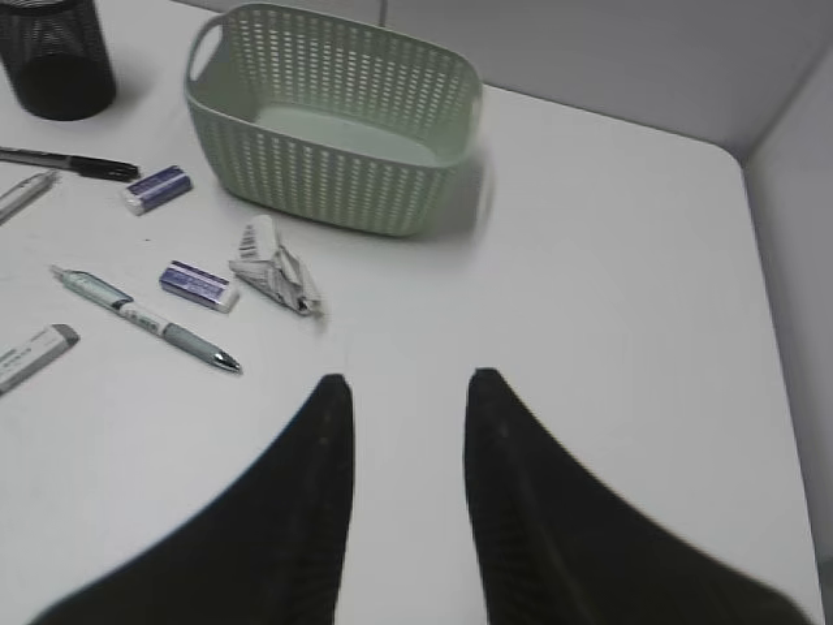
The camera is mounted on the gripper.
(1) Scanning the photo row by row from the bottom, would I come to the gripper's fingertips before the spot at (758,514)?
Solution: No.
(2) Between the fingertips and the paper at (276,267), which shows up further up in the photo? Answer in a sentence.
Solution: The paper at (276,267) is further up in the photo.
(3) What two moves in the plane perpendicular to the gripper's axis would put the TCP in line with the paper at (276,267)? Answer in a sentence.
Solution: The alignment correction needed for the paper at (276,267) in the gripper's frame is 8.7 centimeters left and 9.4 centimeters down.
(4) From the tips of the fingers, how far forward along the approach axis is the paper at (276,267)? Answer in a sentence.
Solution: In the pointing direction, the distance still to close between the jaws and the paper at (276,267) is 30.6 centimeters.
